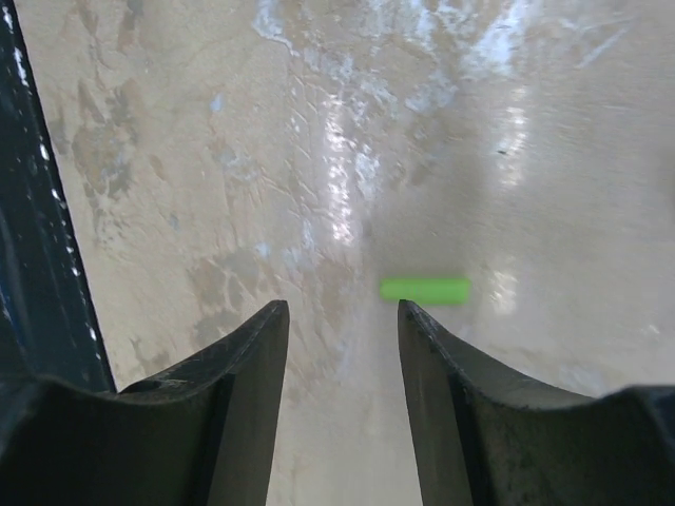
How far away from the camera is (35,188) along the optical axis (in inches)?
9.47

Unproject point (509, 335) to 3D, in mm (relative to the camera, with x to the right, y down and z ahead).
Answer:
(80, 37, 201)

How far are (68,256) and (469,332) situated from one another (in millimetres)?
238

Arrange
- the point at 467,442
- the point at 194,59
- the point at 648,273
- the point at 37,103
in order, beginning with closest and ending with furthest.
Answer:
the point at 467,442 → the point at 648,273 → the point at 194,59 → the point at 37,103

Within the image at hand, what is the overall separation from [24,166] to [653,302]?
335 mm

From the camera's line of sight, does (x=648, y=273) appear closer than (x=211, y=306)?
Yes

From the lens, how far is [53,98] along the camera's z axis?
0.736ft

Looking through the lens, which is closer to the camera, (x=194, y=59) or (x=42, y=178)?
(x=194, y=59)

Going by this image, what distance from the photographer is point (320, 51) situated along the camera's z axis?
0.184 m

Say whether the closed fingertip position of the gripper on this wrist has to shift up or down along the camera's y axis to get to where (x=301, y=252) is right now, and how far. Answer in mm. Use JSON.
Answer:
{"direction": "up", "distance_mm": 22}

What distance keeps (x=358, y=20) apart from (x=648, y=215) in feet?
0.484

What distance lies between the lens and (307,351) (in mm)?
233

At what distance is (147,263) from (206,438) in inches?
8.06

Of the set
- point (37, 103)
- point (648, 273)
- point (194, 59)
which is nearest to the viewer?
point (648, 273)

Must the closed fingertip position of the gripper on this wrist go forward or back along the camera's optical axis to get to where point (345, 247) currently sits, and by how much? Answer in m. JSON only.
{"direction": "forward", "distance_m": 0.059}

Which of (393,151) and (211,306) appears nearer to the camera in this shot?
(393,151)

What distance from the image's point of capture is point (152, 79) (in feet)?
0.679

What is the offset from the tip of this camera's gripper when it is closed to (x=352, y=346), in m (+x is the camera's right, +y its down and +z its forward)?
(0.005, 0.029, 0.075)

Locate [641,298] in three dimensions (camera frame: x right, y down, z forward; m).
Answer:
(0.131, 0.017, 0.181)

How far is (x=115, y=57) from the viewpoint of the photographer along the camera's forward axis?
0.683 feet

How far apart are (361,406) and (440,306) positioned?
77 mm

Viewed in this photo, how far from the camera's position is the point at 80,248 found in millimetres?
251

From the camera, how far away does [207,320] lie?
24.4cm

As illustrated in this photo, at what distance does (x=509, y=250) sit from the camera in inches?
7.45

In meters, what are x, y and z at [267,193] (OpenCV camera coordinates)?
(-0.040, -0.033, 0.210)

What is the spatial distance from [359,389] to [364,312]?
0.156ft

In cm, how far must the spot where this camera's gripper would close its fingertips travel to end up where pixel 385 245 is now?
6.3
